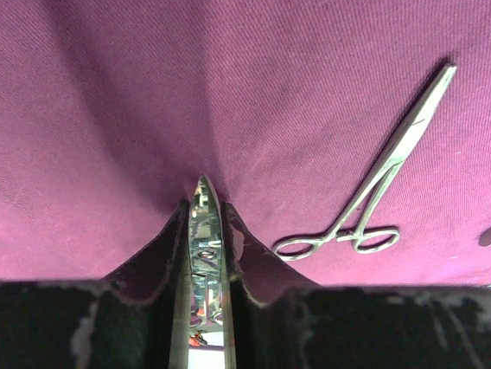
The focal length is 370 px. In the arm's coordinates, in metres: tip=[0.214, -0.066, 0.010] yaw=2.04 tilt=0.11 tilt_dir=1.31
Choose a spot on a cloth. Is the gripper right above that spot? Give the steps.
Cloth: at (63, 80)
Spot straight below the gripper: (205, 207)
Error right in the image ≈ -0.033 m
Error up in the image ≈ 0.072 m
Image right, in the arm's axes = (cos(yaw), sin(yaw)) = (cos(2.04), sin(2.04)) = (-0.452, 0.892)
Image up, in the arm's axes = (-sin(yaw), cos(yaw)) = (-0.892, -0.452)
Move = error right · image right + error up · image up = -0.033 · (-0.452, 0.892) + 0.072 · (-0.892, -0.452) = (-0.049, -0.062) m
Goal = tip + move = (0.214, -0.066) + (-0.049, -0.062) = (0.165, -0.128) m
Distance to move = √((-0.049)² + (-0.062)²) = 0.079 m
Lined up (within 0.02 m)? 0.079 ≥ 0.02, so no
